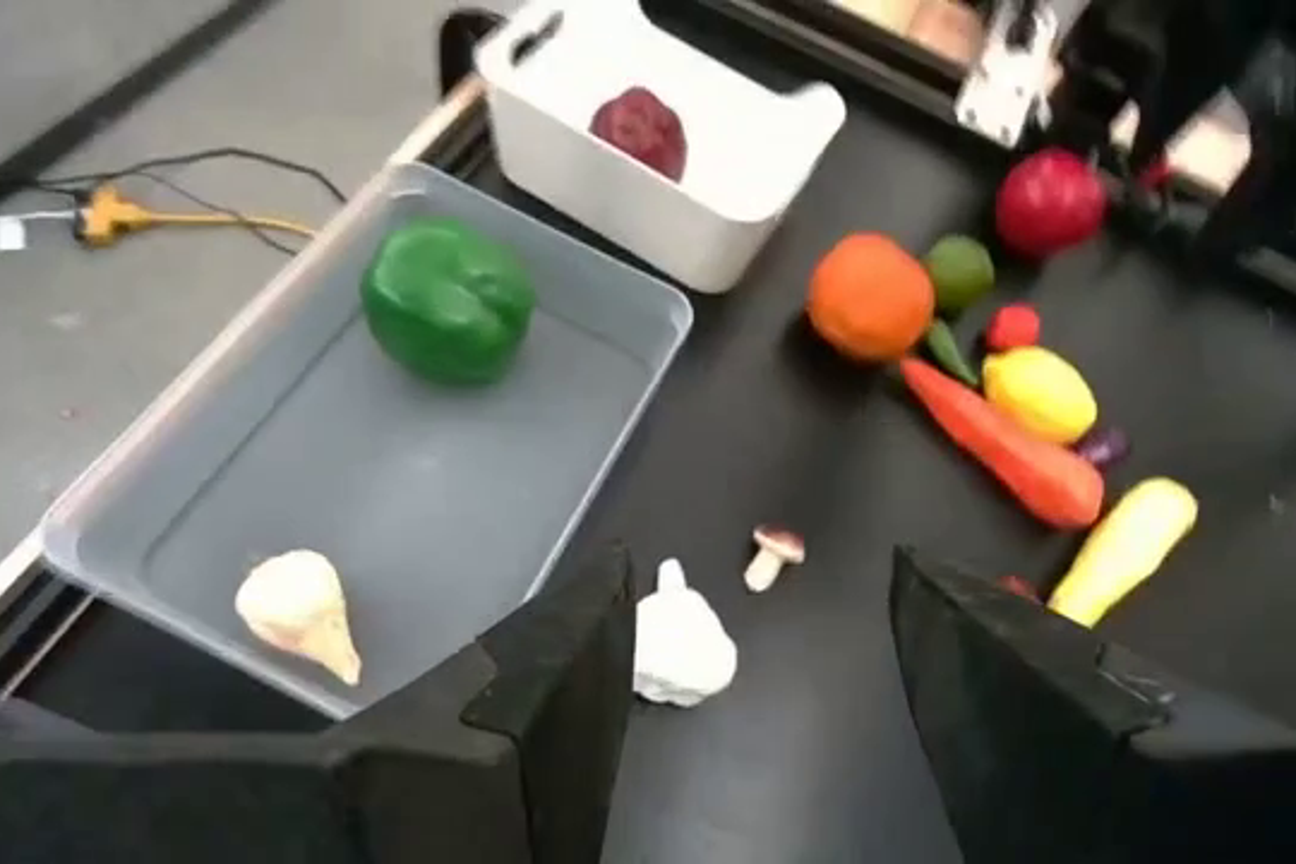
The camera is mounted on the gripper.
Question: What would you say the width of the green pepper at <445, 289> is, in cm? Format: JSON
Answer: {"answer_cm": 8}

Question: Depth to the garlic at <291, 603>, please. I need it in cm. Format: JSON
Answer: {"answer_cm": 34}

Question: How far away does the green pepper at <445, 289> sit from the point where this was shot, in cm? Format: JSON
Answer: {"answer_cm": 39}

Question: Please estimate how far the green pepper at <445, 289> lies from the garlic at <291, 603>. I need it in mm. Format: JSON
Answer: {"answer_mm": 163}

